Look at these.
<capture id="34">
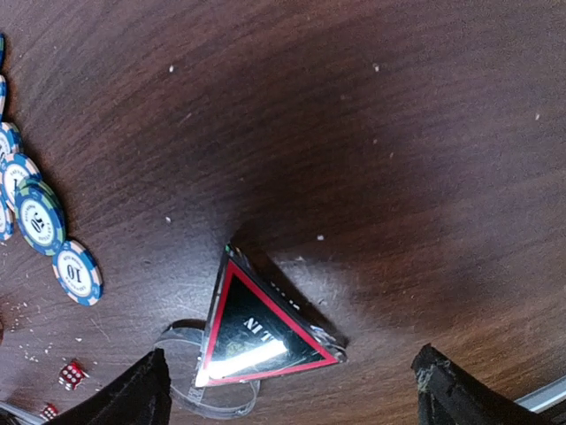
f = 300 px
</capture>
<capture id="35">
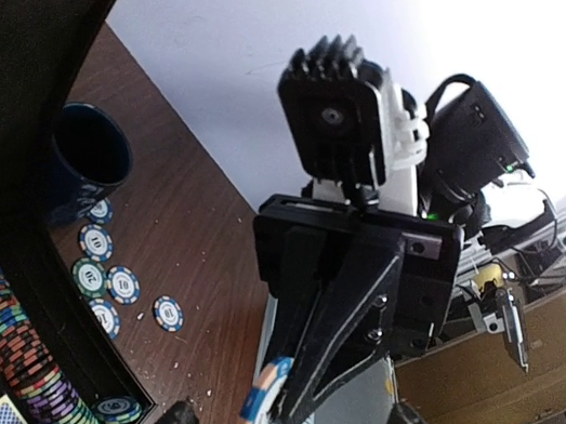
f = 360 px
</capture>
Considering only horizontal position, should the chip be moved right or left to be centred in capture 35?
right
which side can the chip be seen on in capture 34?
left
